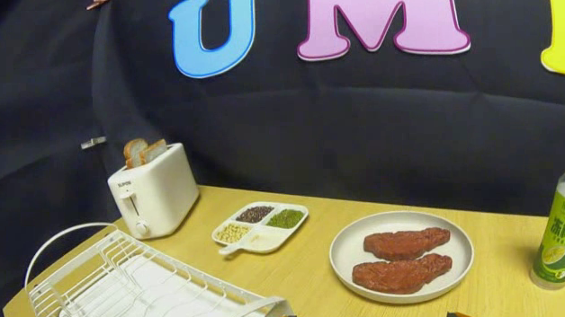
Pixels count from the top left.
<question>Find the distance between the white toaster at (153, 193) and the camera. Give it in centimetres. Just the number.</question>
<answer>54.3</answer>
<question>How far does the camera sit from the spot at (554, 127), in centimetres? Just the number.</question>
<answer>37.4</answer>
<question>distance camera the round white plate at (459, 243)
Give it in centimetres. Just the number.</question>
<answer>32.3</answer>
<question>Which is the more distant of the spot at (151, 123) and the spot at (141, 250)?</question>
<answer>spot at (151, 123)</answer>
<question>Any idea how far the white toaster at (153, 193) is from the round white plate at (459, 243), in centimetres? Just the number.</question>
<answer>54.3</answer>
<question>How far off is the spot at (151, 123) from the spot at (554, 127), in centimetres? Just the number.</question>
<answer>107.4</answer>
<question>I'd like the distance from the camera to the spot at (347, 91). Give it in centimetres. Just the number.</question>
<answer>55.8</answer>
